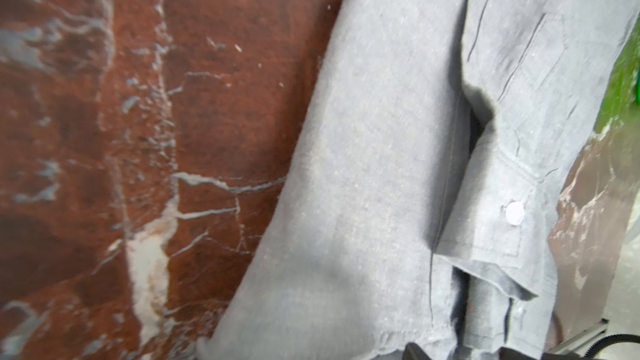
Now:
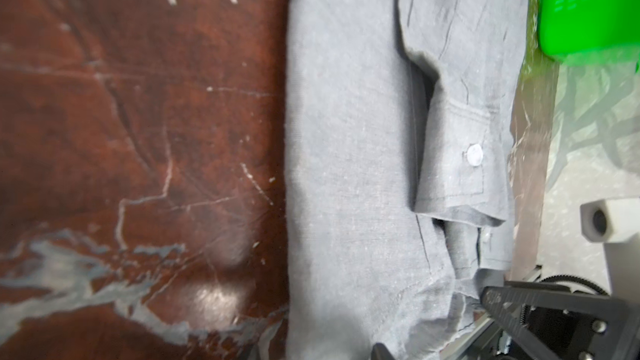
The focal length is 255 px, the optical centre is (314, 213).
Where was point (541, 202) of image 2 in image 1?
[617, 254]
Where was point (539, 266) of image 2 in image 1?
[605, 321]
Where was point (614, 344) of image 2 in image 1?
out of view
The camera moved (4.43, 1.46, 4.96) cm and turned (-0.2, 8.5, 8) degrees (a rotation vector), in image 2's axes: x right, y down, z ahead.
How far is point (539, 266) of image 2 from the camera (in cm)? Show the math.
Same point in image 1: (605, 321)
Lens distortion: small
Corrected for the turn = (605, 321) rotated by (0.2, -8.5, -8) degrees = (540, 272)
Disparity in y = 272 − 266 = 6 px, too small to triangulate
Depth ≈ 51.8 cm
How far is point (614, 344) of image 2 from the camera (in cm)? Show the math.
Same point in image 1: out of view, so can't triangulate
Depth ≈ 15.7 cm
